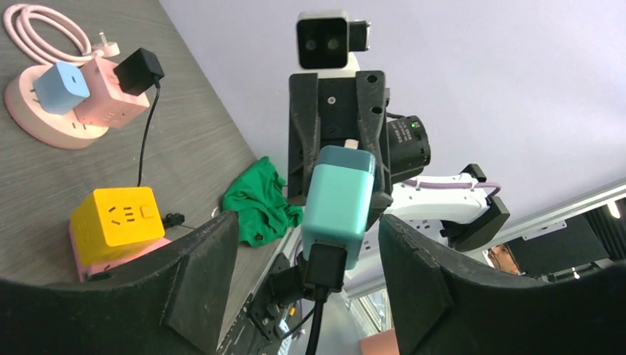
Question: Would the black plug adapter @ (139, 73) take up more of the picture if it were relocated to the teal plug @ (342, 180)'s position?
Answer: yes

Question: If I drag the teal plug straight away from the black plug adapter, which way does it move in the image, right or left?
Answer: right

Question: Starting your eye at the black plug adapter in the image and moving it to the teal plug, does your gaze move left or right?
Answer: right

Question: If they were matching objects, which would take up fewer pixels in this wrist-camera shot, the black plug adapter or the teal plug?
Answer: the black plug adapter

